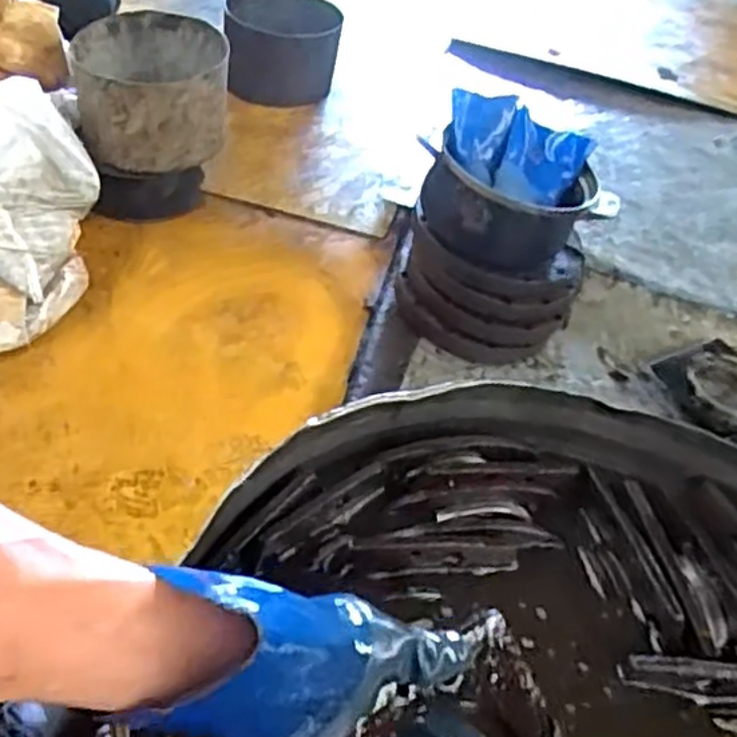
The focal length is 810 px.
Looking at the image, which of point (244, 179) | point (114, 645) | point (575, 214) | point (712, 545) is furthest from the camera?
point (244, 179)

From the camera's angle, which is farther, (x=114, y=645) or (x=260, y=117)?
(x=260, y=117)

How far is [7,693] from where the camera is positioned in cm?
36.9

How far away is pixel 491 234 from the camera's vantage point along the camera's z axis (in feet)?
3.86

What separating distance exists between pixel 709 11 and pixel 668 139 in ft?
2.95

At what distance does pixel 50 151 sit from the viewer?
1242mm

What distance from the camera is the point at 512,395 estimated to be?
2.366 feet

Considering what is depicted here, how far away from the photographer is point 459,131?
120.2 cm

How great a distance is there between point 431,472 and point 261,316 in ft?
2.33

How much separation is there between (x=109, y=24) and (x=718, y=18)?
1973 mm

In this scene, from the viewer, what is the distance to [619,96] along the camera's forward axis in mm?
2055

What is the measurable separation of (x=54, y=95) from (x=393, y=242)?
67.6 centimetres

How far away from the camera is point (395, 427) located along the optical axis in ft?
2.29

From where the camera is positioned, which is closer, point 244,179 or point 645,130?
point 244,179

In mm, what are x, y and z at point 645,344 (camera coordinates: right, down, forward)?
(422, -48, 1387)

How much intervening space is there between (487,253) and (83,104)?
0.69 m

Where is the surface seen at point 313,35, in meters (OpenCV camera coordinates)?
(-0.119, -0.723, 1.688)

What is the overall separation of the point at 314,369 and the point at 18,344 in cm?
45.3

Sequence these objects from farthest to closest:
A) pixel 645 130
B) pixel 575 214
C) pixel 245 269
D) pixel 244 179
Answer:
pixel 645 130 > pixel 244 179 > pixel 245 269 > pixel 575 214

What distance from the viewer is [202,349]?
1.24 metres

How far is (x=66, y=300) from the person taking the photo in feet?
4.00

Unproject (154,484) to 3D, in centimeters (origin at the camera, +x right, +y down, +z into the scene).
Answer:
(-28.5, 15.1, 105.1)

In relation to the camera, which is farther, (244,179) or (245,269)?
(244,179)
